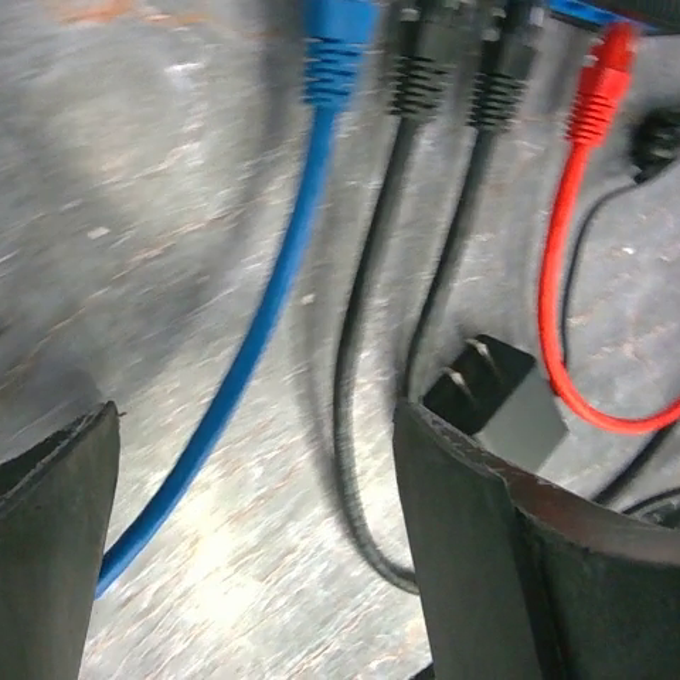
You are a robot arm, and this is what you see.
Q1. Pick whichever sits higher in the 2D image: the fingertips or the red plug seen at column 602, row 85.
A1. the red plug seen at column 602, row 85

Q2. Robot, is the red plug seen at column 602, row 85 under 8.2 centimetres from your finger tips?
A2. nope

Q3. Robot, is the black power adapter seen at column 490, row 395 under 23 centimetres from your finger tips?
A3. yep

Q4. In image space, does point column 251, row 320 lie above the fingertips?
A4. yep

